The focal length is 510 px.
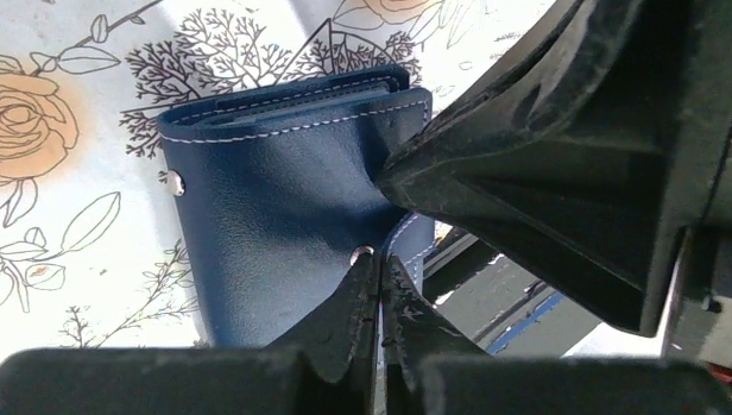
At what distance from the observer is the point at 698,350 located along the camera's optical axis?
81mm

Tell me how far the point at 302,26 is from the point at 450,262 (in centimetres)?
12.6

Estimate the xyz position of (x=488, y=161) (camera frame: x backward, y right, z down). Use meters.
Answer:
(-0.109, 0.026, -0.010)

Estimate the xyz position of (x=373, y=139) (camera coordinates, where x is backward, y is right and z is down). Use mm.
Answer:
(-146, 2, -19)

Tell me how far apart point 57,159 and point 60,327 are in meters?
0.052

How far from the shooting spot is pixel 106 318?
5.93 inches

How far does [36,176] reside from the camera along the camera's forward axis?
0.402 feet

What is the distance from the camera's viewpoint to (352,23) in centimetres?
14.0

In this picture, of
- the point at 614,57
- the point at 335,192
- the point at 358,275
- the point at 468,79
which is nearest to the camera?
the point at 614,57

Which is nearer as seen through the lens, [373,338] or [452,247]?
[373,338]

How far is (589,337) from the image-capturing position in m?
0.316

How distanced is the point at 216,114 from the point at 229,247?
0.036 metres

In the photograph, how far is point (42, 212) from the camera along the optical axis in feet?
0.418

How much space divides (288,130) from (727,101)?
10.0cm

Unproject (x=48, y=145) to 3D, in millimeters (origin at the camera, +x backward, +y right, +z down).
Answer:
(-120, -74, -14)

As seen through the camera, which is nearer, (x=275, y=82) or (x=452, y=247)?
(x=275, y=82)

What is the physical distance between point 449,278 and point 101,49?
6.29 inches

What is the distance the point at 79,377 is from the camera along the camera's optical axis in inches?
1.33

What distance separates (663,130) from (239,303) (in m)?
0.120

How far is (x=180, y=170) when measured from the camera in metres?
0.128

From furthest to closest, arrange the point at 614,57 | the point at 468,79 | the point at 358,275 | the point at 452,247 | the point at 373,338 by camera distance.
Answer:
1. the point at 452,247
2. the point at 468,79
3. the point at 358,275
4. the point at 373,338
5. the point at 614,57

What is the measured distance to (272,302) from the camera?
155mm

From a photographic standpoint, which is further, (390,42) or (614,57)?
(390,42)
